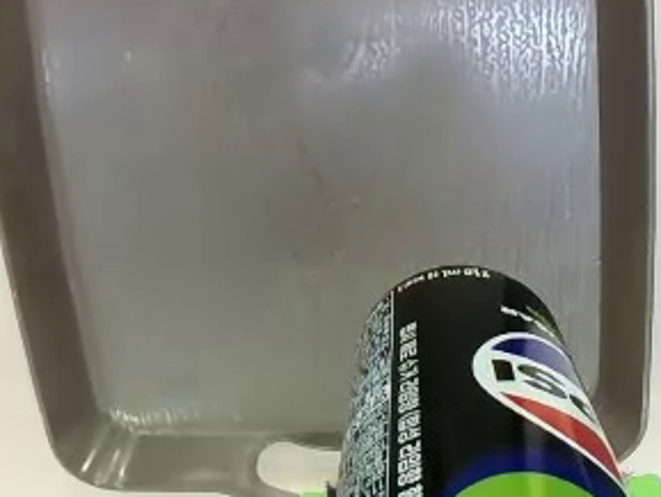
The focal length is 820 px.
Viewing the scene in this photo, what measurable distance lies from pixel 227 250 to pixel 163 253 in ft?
0.10

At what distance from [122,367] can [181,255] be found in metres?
0.07

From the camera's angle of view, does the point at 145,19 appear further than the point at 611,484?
Yes

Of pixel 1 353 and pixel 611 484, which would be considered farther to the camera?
pixel 1 353

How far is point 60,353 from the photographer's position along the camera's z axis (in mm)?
392

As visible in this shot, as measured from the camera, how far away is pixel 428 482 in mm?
110

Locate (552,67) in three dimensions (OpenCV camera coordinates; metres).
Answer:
(0.092, -0.078, 0.335)

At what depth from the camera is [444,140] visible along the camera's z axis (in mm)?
350

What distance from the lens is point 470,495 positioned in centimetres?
10.4

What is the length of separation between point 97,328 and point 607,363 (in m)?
0.25

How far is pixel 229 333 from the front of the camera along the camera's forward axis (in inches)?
15.32

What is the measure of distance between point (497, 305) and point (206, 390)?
264mm

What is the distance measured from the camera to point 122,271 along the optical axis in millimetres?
386

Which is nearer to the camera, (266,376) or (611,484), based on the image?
(611,484)

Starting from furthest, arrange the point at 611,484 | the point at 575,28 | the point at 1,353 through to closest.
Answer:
the point at 1,353 → the point at 575,28 → the point at 611,484

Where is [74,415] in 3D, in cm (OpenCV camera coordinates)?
(-13.1, 8.2, 40.1)

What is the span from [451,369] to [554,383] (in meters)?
0.02

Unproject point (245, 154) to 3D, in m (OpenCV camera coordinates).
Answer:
(-0.038, -0.041, 0.362)

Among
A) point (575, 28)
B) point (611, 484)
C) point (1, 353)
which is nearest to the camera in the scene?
point (611, 484)

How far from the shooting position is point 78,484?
0.43 m

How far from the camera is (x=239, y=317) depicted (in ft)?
1.27

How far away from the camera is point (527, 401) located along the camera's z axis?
0.409 feet

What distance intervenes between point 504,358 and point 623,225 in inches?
9.13
